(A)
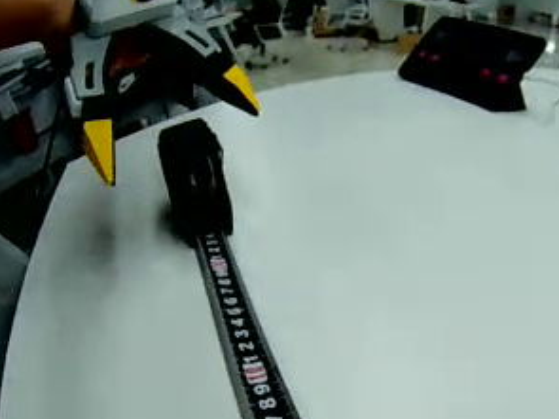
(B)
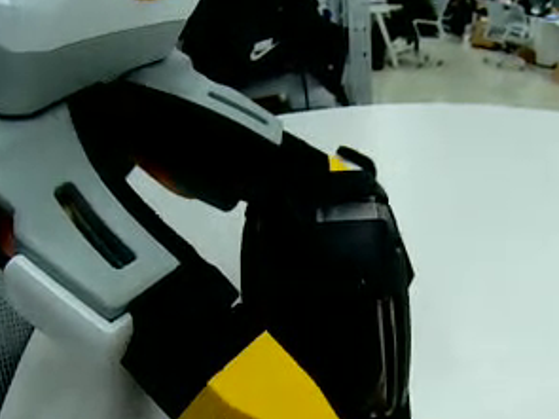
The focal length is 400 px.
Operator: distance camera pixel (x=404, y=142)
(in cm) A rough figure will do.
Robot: ~34 cm
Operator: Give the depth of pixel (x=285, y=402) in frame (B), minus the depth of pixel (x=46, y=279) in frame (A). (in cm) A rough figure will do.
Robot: -24 cm
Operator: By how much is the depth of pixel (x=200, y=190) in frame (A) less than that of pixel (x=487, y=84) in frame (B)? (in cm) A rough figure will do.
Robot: 255 cm
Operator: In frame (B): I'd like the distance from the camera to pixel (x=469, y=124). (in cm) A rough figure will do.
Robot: ~36 cm
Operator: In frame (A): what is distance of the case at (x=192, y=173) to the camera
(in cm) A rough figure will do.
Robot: ~31 cm
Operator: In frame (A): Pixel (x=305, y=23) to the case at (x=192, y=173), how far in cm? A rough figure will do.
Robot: ~479 cm
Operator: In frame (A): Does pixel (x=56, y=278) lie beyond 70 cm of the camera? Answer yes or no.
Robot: No
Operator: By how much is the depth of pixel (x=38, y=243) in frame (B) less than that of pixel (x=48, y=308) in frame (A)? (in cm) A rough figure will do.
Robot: 21 cm
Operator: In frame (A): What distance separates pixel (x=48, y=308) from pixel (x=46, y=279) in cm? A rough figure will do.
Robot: ~5 cm
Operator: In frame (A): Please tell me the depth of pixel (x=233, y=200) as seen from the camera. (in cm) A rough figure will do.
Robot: ~35 cm
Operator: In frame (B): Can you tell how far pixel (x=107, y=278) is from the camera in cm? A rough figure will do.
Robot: ~8 cm
